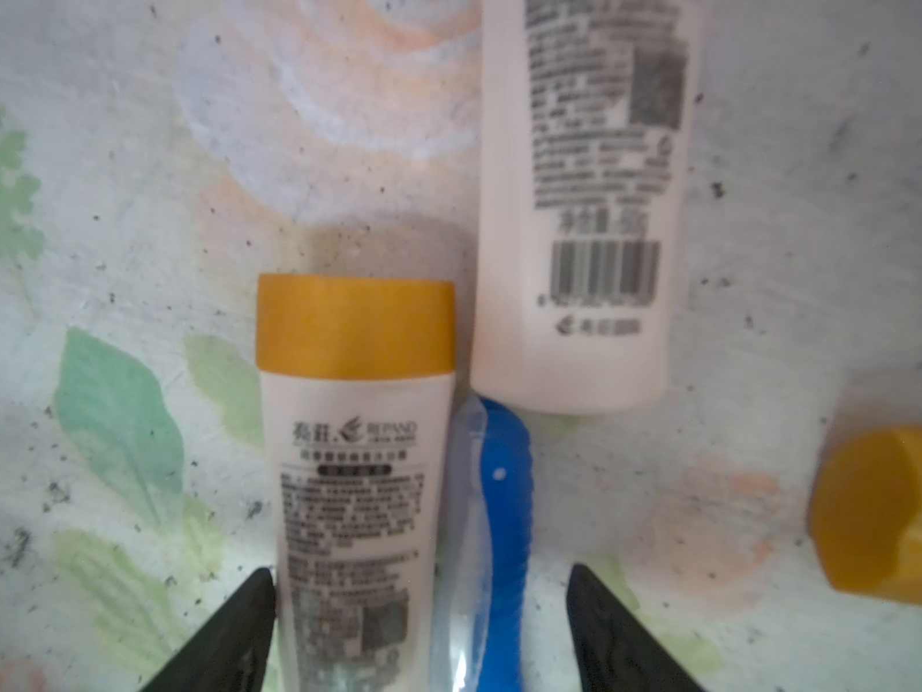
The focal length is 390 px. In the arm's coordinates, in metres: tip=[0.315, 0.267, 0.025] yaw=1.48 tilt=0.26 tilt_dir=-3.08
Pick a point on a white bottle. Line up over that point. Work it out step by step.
White bottle: at (370, 412)
Where the gripper would land: (421, 582)
Offset right in the picture ≈ -0.010 m
Offset up in the picture ≈ 0.045 m
Picture right, in the arm's axes = (cos(yaw), sin(yaw)) = (cos(1.48), sin(1.48)) = (0.091, 0.996)
Picture up, in the arm's axes = (-sin(yaw), cos(yaw)) = (-0.996, 0.091)
Move = offset right × picture right + offset up × picture up = -0.010 × (0.091, 0.996) + 0.045 × (-0.996, 0.091) = (-0.046, -0.006) m
Target = tip + move = (0.315, 0.267) + (-0.046, -0.006) = (0.269, 0.261) m
Distance to move = √((-0.046)² + (-0.006)²) = 0.046 m
Lined up already (within 0.02 m)? 0.046 ≥ 0.02, so no
